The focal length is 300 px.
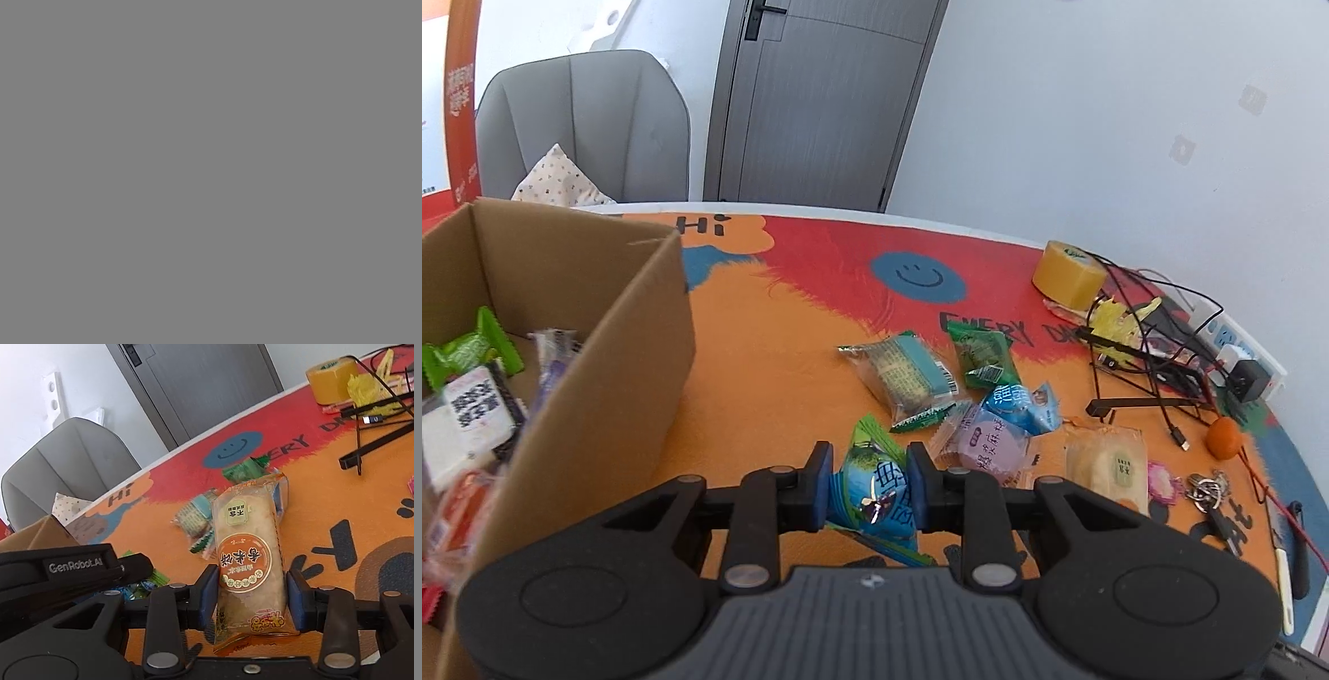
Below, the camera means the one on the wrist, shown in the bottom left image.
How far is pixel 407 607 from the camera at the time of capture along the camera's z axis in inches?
2.85

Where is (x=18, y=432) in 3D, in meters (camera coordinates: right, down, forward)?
(-1.328, -0.522, 1.738)

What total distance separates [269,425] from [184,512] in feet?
0.707

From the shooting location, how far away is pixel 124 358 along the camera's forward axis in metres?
1.669

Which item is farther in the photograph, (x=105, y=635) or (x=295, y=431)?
(x=295, y=431)

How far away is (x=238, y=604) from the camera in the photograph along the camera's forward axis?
123 mm

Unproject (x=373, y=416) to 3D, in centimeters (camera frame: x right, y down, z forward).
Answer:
(19.4, -11.4, 30.4)

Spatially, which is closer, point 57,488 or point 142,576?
point 142,576

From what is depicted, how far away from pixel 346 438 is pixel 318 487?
8.8 cm

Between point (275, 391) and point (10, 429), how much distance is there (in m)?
1.868

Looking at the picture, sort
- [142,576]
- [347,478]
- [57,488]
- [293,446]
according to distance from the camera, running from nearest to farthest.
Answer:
[142,576] < [347,478] < [293,446] < [57,488]

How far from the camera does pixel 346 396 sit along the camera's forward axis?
37.3cm

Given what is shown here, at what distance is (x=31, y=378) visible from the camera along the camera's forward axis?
62.71 inches

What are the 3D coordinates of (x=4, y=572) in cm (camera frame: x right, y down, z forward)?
(-7.9, 2.3, 9.6)

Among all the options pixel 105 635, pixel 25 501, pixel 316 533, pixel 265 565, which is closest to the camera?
pixel 105 635

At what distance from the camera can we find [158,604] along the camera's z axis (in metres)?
0.087

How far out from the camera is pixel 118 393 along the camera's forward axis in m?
1.773

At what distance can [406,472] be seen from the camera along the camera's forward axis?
0.226 m

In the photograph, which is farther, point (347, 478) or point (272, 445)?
point (272, 445)

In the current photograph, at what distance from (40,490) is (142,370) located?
115.8cm

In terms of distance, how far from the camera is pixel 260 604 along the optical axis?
11.9 cm

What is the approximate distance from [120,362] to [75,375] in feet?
1.005

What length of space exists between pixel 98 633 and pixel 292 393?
53.0cm
